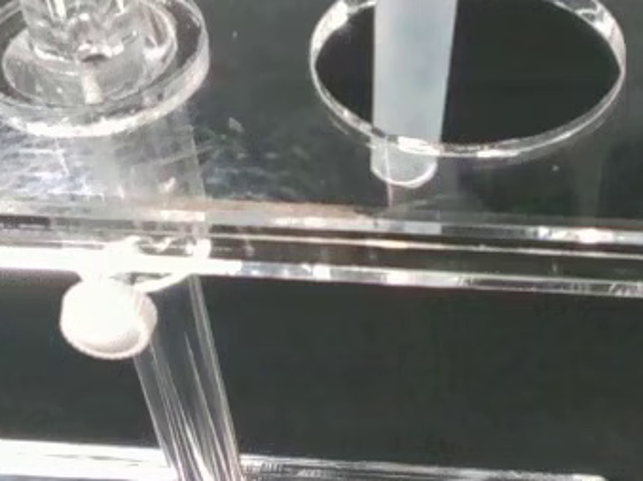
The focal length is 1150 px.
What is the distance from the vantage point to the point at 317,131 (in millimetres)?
159

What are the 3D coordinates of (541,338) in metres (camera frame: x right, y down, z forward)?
(0.071, 0.031, 0.367)

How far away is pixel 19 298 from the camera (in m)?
0.40

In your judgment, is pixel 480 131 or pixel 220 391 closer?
pixel 480 131

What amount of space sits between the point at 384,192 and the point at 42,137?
1.90 inches

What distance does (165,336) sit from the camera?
0.21m

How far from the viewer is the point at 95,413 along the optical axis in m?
0.36

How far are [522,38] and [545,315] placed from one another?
0.21 meters

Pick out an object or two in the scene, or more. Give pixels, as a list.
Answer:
- stem (416, 10)

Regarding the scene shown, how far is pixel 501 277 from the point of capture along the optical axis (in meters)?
0.15

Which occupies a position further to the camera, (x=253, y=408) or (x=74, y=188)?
(x=253, y=408)

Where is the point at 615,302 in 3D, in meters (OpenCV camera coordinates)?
(0.097, 0.020, 0.375)

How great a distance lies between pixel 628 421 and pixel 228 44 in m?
0.21

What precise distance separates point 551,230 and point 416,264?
1.8 centimetres

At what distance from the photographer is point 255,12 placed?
0.593 feet

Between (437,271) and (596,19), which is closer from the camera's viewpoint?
(437,271)

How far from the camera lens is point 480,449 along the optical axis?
0.34m

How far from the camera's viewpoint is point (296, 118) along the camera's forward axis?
0.530 feet
